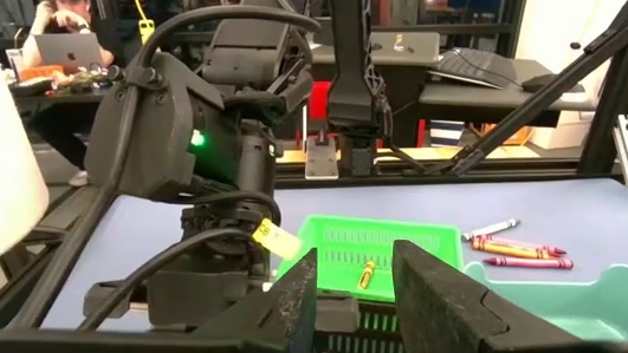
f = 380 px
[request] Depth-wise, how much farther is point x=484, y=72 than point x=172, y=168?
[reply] 77.3 cm.
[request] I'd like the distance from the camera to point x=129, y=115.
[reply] 19.4 cm.
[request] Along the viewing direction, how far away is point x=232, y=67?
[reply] 26.6 cm.
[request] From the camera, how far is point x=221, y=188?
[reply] 21.9 cm.
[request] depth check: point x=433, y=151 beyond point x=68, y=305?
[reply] Yes.
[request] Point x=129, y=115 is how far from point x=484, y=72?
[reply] 94.7 cm.
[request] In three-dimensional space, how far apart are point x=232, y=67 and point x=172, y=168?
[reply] 10.9 cm.
